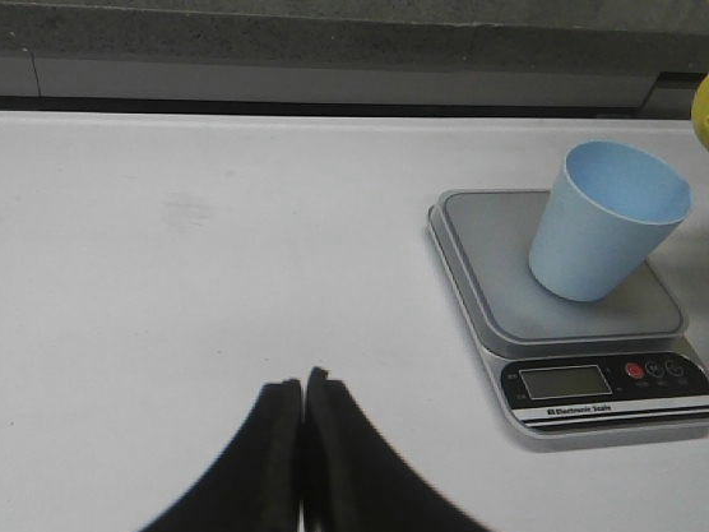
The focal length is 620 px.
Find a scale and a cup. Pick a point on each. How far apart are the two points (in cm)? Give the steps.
Scale: pixel (608, 364), depth ≈ 40.2 cm
Cup: pixel (597, 230), depth ≈ 36.0 cm
Difference across the image ≈ 8.6 cm
Depth difference = 40.2 − 36.0 = 4.2 cm
Total distance = √(difference across the image² + depth difference²) = √(8.6² + 4.2²) = 9.6 cm
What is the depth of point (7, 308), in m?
0.406
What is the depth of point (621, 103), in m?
0.651
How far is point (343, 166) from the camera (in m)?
0.547
